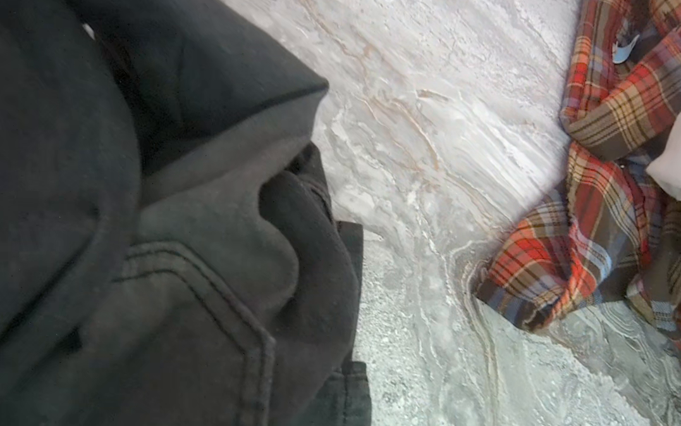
### Give the depth of the spot at (331, 179) relative to the camera. (Unit: cm)
25.8 cm

### Checking: how far is the spot at (446, 90) from my camera right now in cm?
30.2 cm

### please estimate depth for the spot at (390, 325)
(Unit: cm)
24.2 cm

### So is the spot at (481, 1) further from the camera than 26 cm, would you say? Write 1 for yes and 0 for no.
1

### Is the spot at (367, 196) out past 18 cm from the camera? Write 1 for yes and 0 for no.
1

